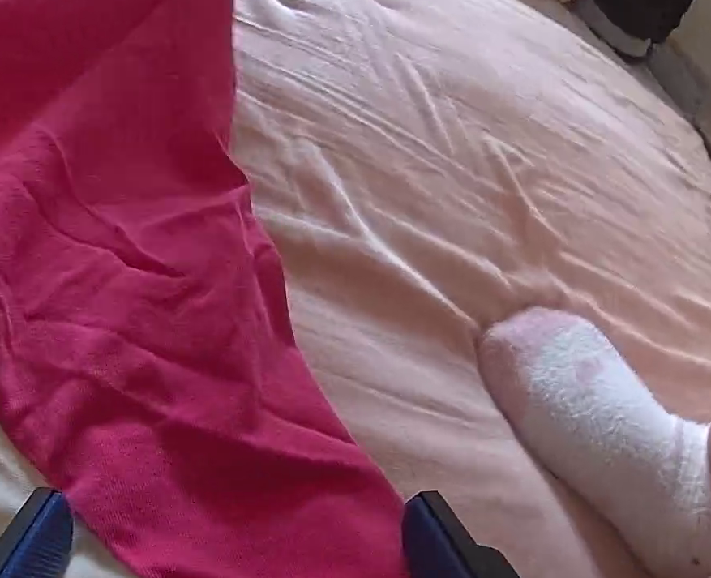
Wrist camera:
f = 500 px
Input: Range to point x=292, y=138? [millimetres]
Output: 217
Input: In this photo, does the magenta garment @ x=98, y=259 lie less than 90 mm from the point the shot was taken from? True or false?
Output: False
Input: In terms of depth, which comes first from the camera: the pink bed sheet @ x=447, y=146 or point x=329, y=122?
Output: point x=329, y=122
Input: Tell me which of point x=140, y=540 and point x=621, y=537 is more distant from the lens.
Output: point x=621, y=537
